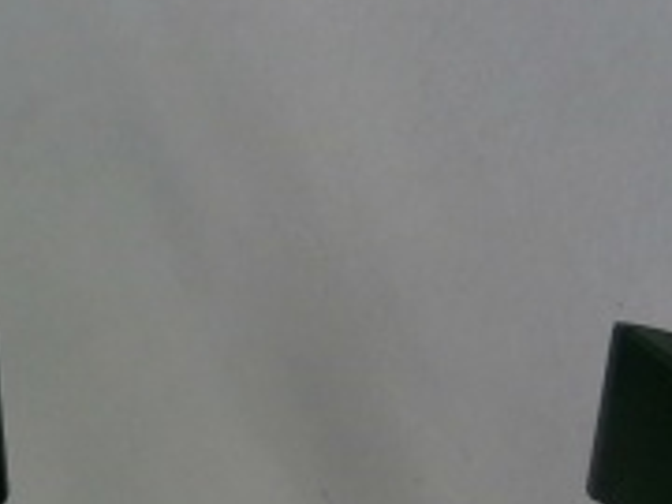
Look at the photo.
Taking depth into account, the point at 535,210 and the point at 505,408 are 4.2 cm apart.
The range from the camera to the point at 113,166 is 17.6 cm.
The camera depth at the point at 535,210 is 17.7 cm.
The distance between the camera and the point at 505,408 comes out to 17.7 cm.
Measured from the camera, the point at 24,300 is 17.6 cm away.
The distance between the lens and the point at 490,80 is 17.7 cm.
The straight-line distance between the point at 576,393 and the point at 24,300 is 12.2 cm.
